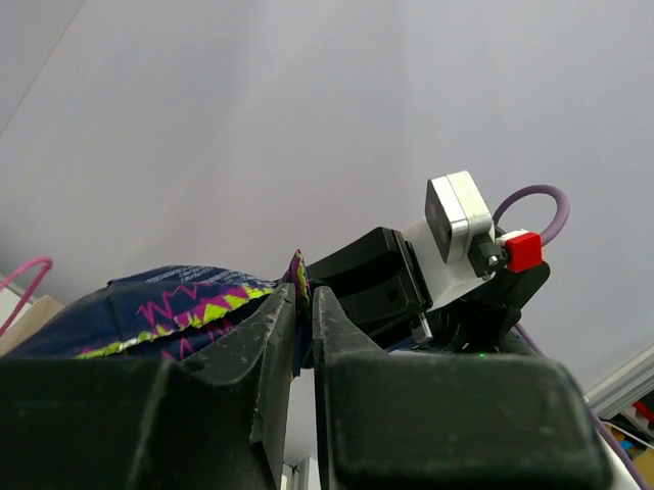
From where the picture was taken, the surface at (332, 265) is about 27.1 cm away.
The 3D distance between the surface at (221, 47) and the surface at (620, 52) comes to 53.5 cm.
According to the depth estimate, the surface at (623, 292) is 65.0 cm from the camera.
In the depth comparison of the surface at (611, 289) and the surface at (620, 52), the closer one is the surface at (620, 52).
